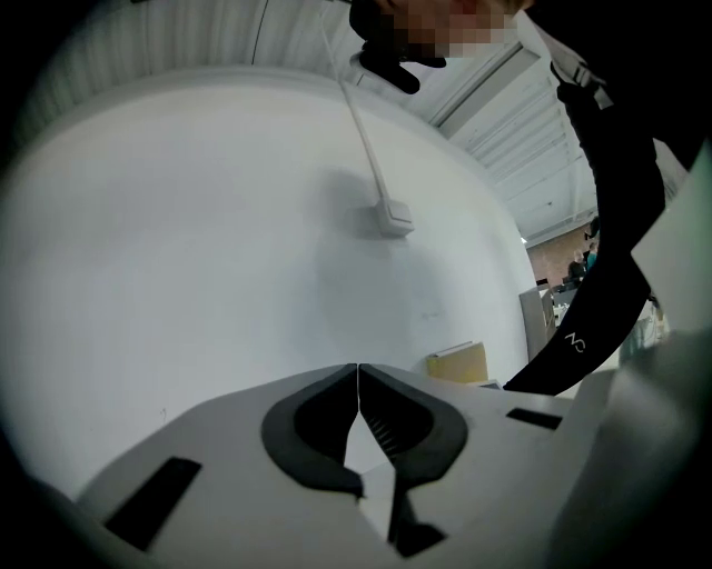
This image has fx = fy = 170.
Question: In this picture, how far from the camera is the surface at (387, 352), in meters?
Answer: Looks like 0.316 m.

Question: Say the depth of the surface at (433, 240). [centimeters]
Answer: Its depth is about 47.6 cm.

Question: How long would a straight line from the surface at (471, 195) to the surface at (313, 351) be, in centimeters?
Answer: Roughly 106.8 cm.

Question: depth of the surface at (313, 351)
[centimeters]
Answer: 25.8 cm.

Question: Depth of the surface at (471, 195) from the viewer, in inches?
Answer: That's 30.3 in.

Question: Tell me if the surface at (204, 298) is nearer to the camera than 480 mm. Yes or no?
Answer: yes

